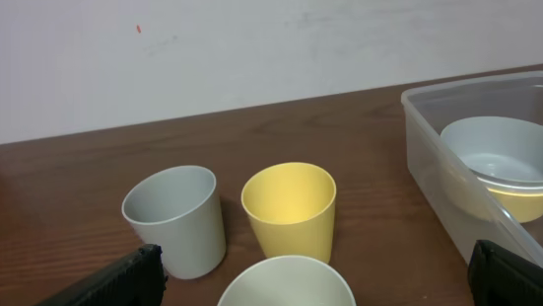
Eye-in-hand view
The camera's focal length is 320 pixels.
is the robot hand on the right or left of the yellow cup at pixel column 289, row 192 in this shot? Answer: right
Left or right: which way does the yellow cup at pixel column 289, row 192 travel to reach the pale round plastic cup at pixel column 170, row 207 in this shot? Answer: left
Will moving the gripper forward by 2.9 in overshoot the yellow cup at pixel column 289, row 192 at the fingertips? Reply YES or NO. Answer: NO
